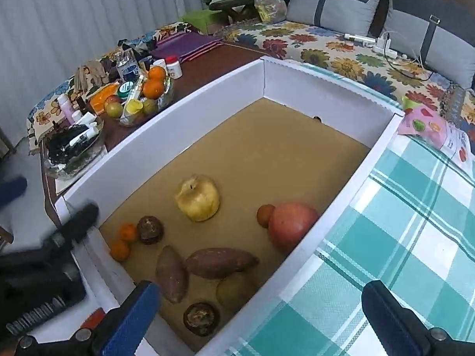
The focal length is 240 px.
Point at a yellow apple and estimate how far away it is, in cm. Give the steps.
Location: (199, 198)
Endpoints: (187, 178), (209, 219)
Size in the image = √((209 - 187)² + (219 - 178)²) = 47 px
Actual size ≈ 6.6 cm
Distance = focal length × actual size / size in the image = 240 × 6.6 / 47 = 33.7 cm
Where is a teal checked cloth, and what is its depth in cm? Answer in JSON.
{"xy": [431, 257], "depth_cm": 30.3}
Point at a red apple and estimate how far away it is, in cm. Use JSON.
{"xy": [291, 226], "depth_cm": 27.6}
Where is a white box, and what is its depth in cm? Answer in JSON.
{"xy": [349, 194], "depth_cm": 25.1}
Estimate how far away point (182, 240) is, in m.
0.339
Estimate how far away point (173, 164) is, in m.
0.415
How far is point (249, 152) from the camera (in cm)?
42.0
